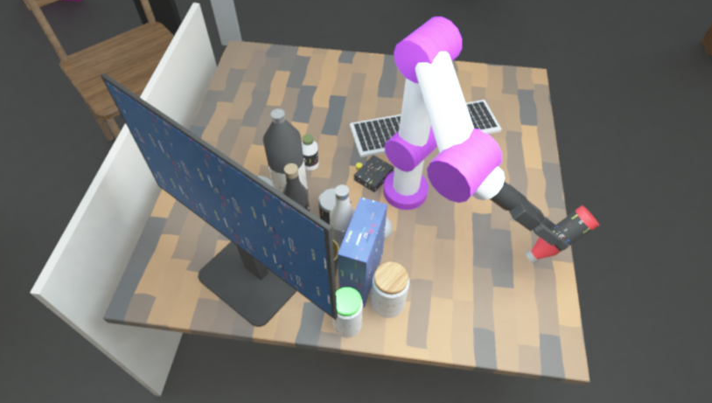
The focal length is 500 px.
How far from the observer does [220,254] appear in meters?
1.227

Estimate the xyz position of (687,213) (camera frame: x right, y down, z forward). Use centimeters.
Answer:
(143.2, 5.3, 212.9)

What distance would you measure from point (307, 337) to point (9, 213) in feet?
5.596

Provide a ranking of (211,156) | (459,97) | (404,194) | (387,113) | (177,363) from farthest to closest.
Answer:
(177,363) > (387,113) > (404,194) > (459,97) > (211,156)

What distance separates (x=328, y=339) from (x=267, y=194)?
0.476m

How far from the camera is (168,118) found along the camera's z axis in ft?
2.754

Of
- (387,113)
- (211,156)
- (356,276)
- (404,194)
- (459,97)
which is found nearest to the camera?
(211,156)

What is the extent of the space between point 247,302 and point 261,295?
37 millimetres

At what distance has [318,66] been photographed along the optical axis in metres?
1.657

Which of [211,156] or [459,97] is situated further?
[459,97]

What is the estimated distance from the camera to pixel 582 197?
7.148 ft

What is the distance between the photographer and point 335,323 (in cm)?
107.4

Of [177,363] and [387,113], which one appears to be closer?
[387,113]

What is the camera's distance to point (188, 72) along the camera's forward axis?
1621 millimetres

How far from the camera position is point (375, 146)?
142.7 centimetres

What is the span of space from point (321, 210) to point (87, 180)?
151.2cm

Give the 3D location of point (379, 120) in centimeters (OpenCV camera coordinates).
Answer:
(7.0, -24.4, 148.8)

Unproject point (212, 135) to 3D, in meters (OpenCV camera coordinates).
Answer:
(-0.423, -0.197, 1.473)

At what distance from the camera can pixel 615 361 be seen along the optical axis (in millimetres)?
1758

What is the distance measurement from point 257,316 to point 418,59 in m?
0.661

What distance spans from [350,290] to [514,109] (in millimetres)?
856

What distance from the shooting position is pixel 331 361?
5.762 ft

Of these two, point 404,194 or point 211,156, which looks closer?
point 211,156
